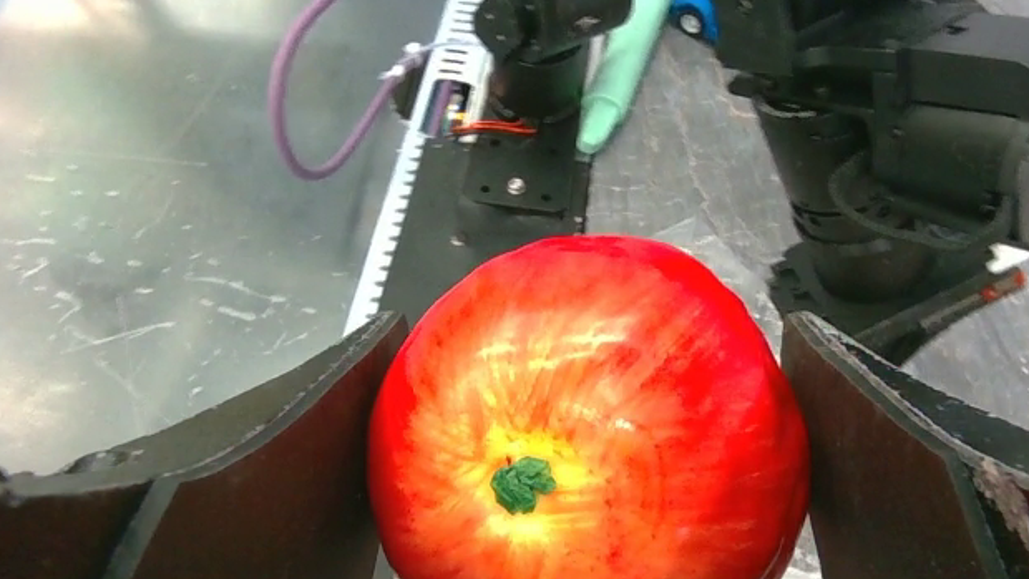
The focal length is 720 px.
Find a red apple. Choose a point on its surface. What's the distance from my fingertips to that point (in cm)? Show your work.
Where the fingertips would meet: pixel (598, 325), depth ≈ 15.0 cm
Red apple: pixel (591, 450), depth ≈ 9.6 cm
Forward = object depth - fingertip depth = 9.6 - 15.0 = -5.4 cm
Right of the fingertips ≈ 0.0 cm
Down from the fingertips ≈ 1.1 cm
Distance = √(forward² + right² + down²) = √((-5.4)² + 0.0² + 1.1²) = 5.5 cm
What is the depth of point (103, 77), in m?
0.494
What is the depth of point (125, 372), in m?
0.389
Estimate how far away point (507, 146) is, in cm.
49.3
